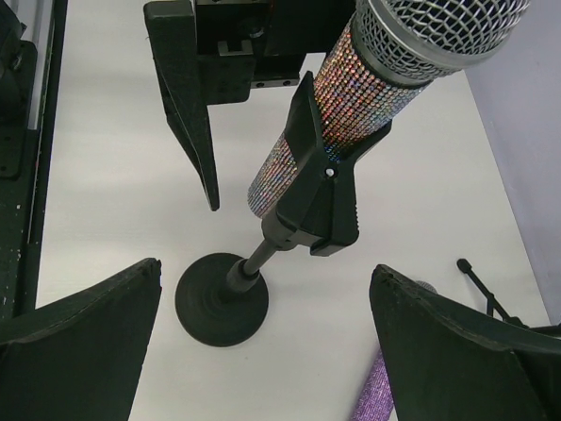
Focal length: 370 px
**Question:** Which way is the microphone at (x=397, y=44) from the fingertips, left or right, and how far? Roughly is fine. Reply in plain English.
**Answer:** From here, 5 cm right.

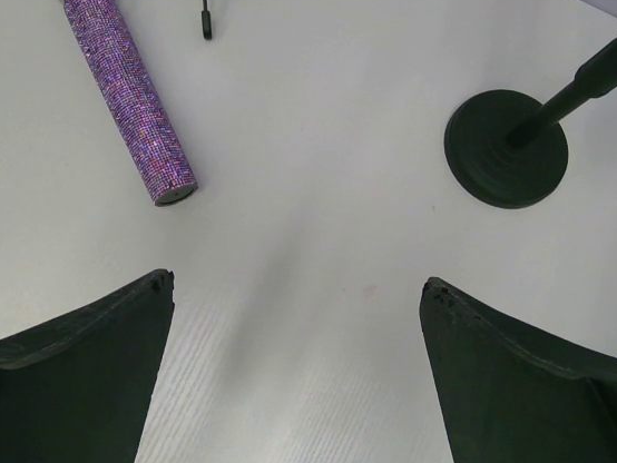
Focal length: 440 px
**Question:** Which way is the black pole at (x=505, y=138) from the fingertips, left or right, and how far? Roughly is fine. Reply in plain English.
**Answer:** From here, 18 cm right.

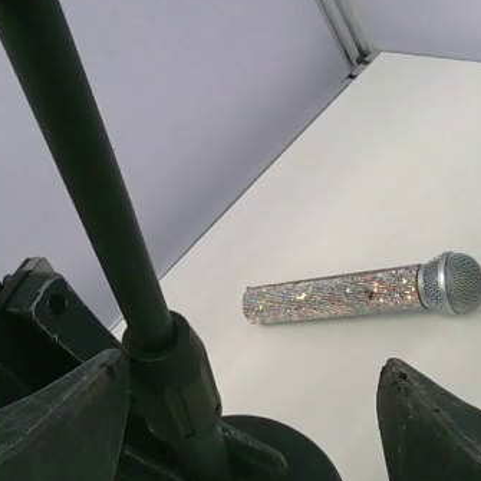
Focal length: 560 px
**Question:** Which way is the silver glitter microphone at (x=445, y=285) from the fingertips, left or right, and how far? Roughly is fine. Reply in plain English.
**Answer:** From here, 15 cm right.

